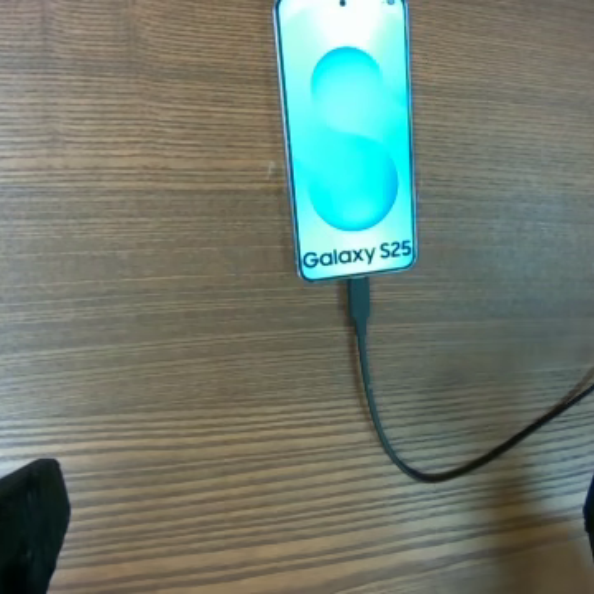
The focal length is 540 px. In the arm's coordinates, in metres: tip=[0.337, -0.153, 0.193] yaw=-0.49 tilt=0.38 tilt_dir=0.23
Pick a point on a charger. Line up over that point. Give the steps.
Charger: at (362, 347)
Going straight down, the gripper lands at: (218, 283)
Gap right in the image ~ 0.083 m
Gap up in the image ~ -0.043 m
Image right, in the arm's axes = (cos(yaw), sin(yaw)) = (cos(-0.49), sin(-0.49)) = (0.882, -0.471)
Image up, in the arm's axes = (-sin(yaw), cos(yaw)) = (0.471, 0.882)
Move = gap right * image right + gap up * image up = 0.083 * (0.882, -0.471) + (-0.043) * (0.471, 0.882) = (0.053, -0.077) m
New position = tip + move = (0.337, -0.153) + (0.053, -0.077) = (0.390, -0.230) m
Length of the move = sqrt(0.053**2 + (-0.077)**2) = 0.093 m
Already lined up (within 0.02 m)? 0.093 >= 0.02, so no
